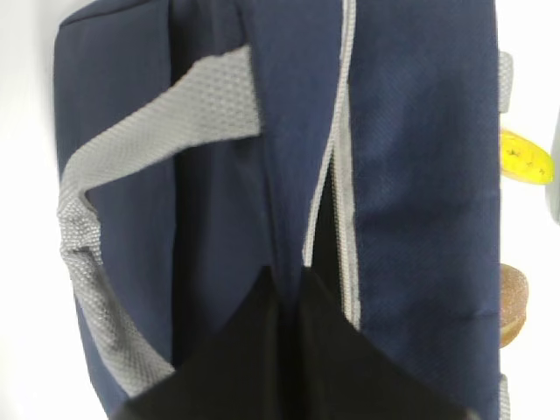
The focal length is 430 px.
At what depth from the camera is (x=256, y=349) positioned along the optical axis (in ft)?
0.248

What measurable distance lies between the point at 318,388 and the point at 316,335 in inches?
0.72

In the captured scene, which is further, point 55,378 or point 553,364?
point 553,364

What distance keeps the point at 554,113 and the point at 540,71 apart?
44mm

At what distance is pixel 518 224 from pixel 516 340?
118mm

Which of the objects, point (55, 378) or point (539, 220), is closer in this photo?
point (55, 378)

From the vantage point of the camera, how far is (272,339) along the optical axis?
81 mm

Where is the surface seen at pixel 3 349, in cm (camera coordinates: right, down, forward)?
(-18.1, 10.1, 28.3)

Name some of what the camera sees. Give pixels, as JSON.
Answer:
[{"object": "zipper", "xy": [346, 210]}]

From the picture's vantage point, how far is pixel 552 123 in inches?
16.71

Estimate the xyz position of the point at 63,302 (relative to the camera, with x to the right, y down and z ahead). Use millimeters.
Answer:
(-147, 72, 294)

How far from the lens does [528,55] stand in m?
0.409

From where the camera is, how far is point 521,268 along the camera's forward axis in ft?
1.411

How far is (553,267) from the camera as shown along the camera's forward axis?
44.3cm

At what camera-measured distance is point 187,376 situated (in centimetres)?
6.6

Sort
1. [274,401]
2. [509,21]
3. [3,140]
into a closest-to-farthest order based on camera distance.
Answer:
[274,401] < [3,140] < [509,21]

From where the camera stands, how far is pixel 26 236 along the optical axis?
28.4 cm

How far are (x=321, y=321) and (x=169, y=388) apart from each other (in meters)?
0.035
